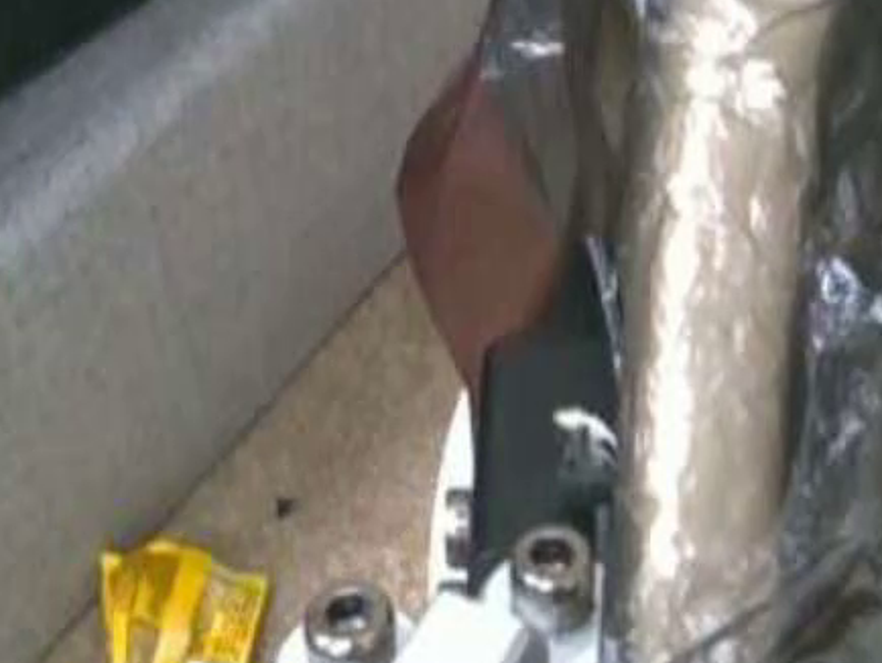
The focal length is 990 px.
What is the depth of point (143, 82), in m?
0.314
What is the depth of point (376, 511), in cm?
44.7
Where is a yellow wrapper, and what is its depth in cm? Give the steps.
Location: (175, 607)
Edge pixels: (109, 643), (257, 637)
Apparent span = sqrt((257 - 109)^2 + (643 - 637)^2) = 148 px
Actual span: about 5.9 cm
Distance = focal length * actual span / apparent span = 990 * 5.9 / 148 = 39.5 cm
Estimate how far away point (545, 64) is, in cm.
15.2
